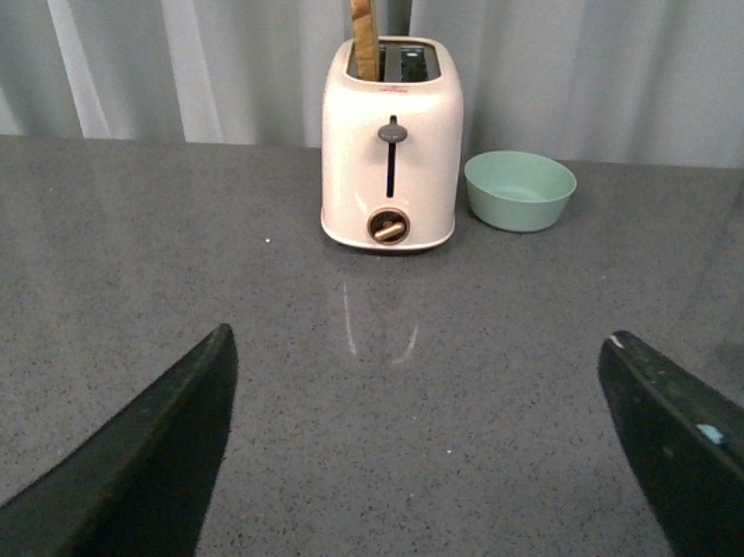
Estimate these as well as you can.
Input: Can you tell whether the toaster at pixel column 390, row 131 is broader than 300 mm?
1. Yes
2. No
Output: 2
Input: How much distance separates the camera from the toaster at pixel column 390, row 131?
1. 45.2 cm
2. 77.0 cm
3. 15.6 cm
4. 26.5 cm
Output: 1
